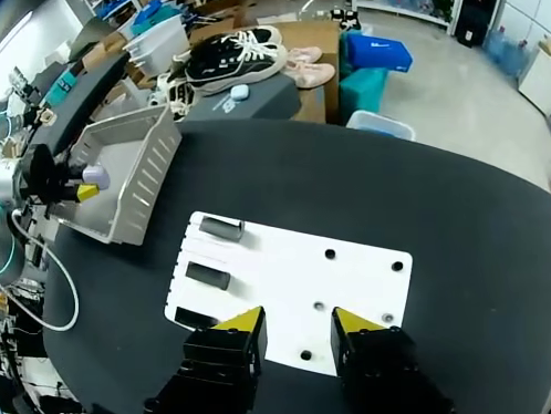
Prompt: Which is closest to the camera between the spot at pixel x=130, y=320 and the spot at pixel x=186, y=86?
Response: The spot at pixel x=130, y=320.

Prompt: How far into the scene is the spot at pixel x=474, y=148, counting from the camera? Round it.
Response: 1.03m.

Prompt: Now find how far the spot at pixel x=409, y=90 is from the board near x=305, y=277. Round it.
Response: 1.63m.

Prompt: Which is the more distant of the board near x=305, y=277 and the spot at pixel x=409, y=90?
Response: The spot at pixel x=409, y=90.

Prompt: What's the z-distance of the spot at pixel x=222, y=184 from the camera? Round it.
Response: 0.34m.

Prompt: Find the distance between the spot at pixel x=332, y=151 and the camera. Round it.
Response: 0.32m.

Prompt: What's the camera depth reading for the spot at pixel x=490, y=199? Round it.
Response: 0.24m.

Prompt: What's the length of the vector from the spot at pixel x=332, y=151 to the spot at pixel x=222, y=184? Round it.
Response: 0.17m.

